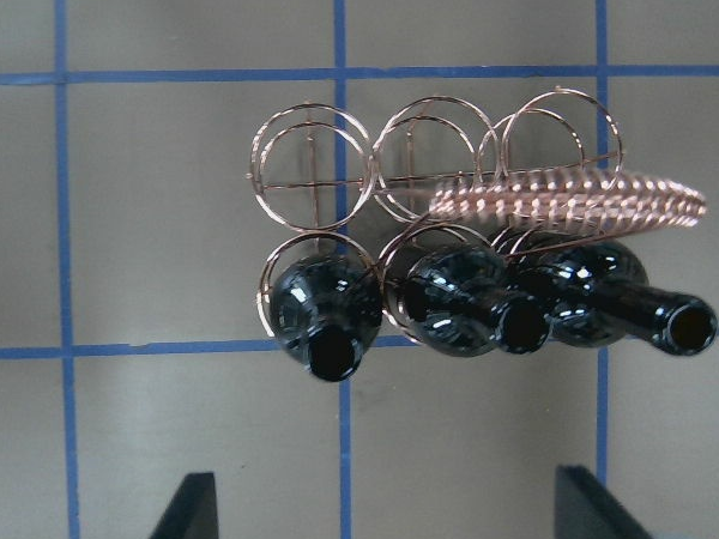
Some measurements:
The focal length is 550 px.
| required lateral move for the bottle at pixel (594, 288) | right |
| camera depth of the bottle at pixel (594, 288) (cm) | 31 |
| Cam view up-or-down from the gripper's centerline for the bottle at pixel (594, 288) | up |
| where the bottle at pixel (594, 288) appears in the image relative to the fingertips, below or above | above |
